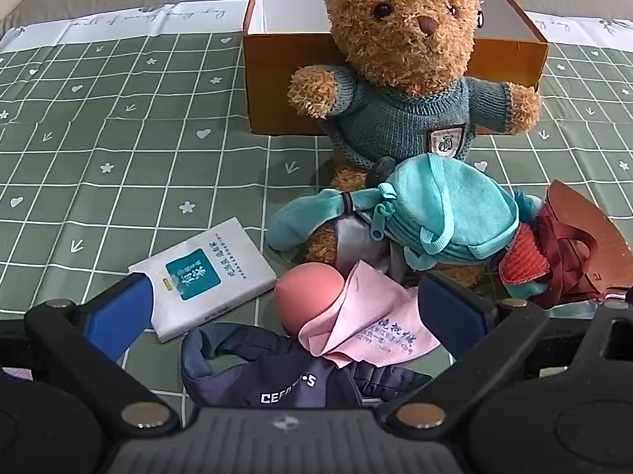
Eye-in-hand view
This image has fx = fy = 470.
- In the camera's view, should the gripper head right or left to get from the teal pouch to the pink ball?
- Left.
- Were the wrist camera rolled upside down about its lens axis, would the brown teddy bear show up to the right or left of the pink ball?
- Left.
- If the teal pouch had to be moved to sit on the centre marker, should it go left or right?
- Left.
